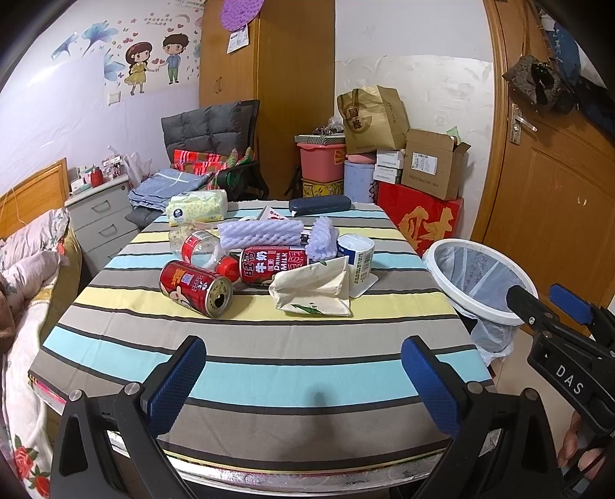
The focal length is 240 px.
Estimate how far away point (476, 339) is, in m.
0.269
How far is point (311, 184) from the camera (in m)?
1.179
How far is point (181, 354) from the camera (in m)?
0.085
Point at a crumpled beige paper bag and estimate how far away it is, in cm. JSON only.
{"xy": [313, 288], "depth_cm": 25.5}
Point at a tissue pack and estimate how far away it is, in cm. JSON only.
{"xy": [198, 207], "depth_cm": 45.1}
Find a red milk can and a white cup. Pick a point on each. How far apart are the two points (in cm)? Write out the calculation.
Red milk can: pixel (273, 265), depth ≈ 27.0 cm
White cup: pixel (358, 257), depth ≈ 26.5 cm
Offset in the image plane ≈ 9.7 cm
Depth offset = 27.0 - 26.5 = 0.5 cm
Total distance = sqrt(offset in the image plane^2 + depth offset^2) = sqrt(9.7^2 + 0.5^2) = 9.7 cm
